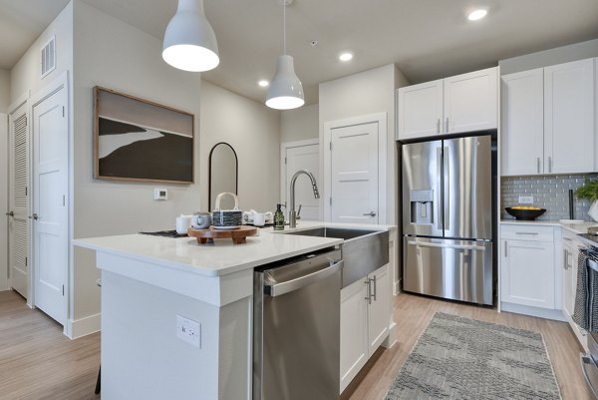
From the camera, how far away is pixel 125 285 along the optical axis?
4.41ft

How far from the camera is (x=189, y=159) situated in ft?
10.8

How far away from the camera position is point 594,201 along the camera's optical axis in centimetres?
277

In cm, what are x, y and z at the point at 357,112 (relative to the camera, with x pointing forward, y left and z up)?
(387, -76, 114)

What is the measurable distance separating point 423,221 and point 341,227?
4.97ft

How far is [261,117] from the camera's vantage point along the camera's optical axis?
5.04 metres

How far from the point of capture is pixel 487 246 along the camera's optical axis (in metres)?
3.12

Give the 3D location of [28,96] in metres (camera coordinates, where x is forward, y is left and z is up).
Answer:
(3.16, 2.87, 1.10)

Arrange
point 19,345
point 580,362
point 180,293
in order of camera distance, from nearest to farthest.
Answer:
point 180,293
point 580,362
point 19,345

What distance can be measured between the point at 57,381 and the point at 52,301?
3.86ft

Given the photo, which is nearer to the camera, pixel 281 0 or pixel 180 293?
pixel 180 293

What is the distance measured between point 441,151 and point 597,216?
144 cm

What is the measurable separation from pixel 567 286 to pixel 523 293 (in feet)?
1.46

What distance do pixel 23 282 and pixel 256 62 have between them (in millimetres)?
3699

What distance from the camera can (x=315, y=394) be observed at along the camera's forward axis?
1.33 m

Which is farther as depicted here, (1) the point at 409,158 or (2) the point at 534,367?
(1) the point at 409,158

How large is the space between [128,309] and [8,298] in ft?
11.1

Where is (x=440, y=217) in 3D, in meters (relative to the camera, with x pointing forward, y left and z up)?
(3.36, -1.59, -0.20)

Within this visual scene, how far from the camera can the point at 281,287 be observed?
1.07 m

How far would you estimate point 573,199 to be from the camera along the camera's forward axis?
312 centimetres

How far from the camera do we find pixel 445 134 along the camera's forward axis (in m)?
3.38

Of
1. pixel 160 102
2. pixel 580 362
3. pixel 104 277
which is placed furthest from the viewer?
pixel 160 102

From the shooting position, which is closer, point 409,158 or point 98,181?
point 98,181
